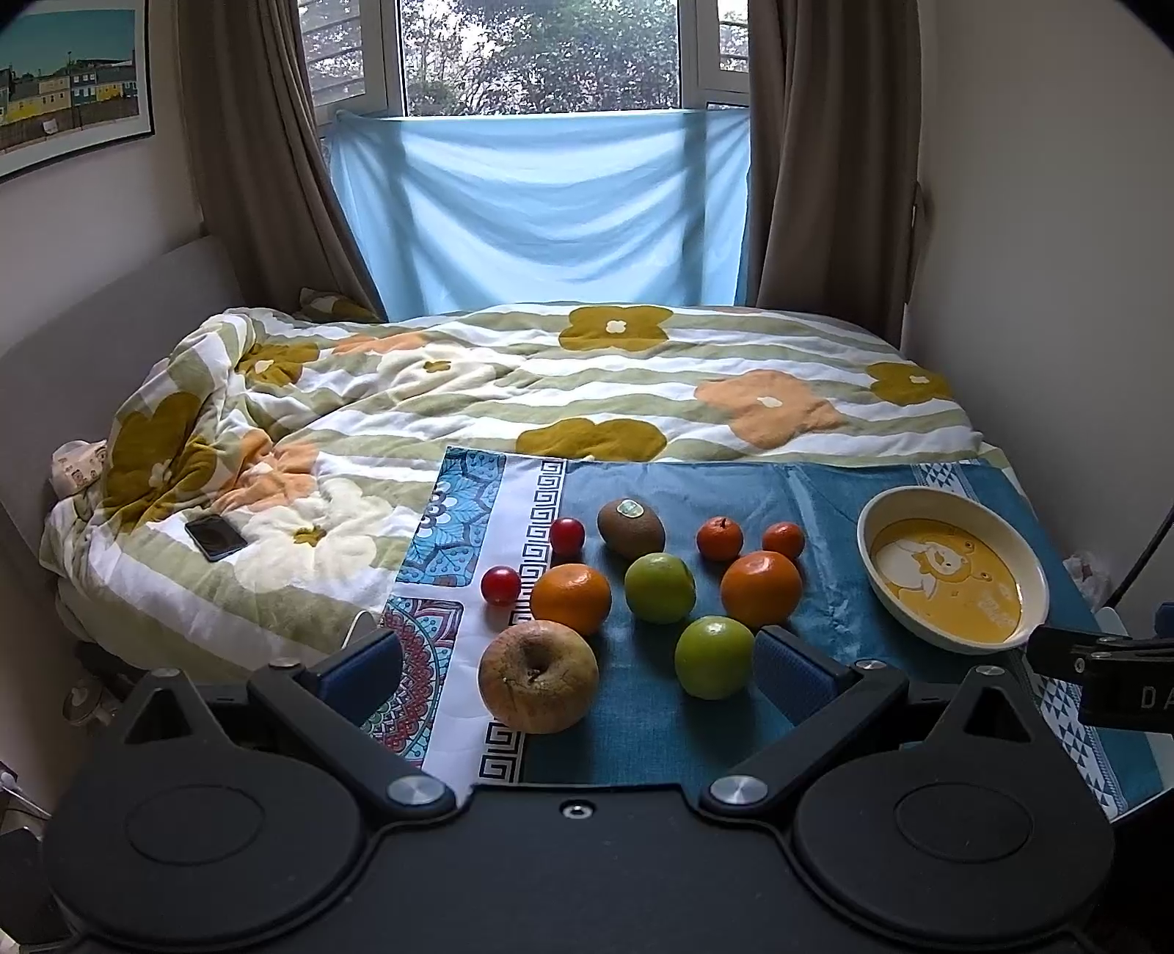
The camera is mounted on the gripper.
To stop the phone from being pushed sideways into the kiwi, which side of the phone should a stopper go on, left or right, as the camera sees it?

right

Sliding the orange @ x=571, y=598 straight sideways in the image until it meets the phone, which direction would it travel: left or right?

left

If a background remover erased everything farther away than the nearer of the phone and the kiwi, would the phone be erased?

yes

